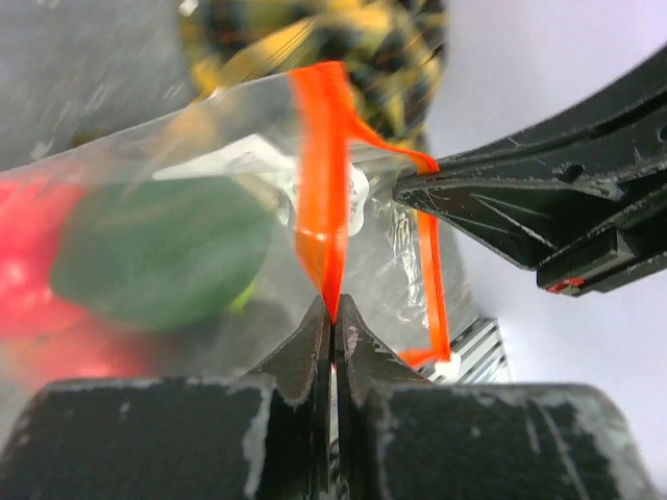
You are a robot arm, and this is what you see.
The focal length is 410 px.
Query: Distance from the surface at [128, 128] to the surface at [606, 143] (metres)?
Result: The surface at [606, 143] and the surface at [128, 128] are 0.363 metres apart.
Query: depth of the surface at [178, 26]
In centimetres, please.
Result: From the lens, the surface at [178, 26] is about 39.8 centimetres away.
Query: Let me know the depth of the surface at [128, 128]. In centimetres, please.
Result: The distance between the lens and the surface at [128, 128] is 35.9 centimetres.
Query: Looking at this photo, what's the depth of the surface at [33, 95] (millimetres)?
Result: The surface at [33, 95] has a depth from the camera of 316 millimetres.
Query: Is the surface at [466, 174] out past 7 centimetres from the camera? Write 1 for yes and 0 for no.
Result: 1
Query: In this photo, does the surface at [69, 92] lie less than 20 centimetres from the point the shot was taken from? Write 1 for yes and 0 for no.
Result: 0
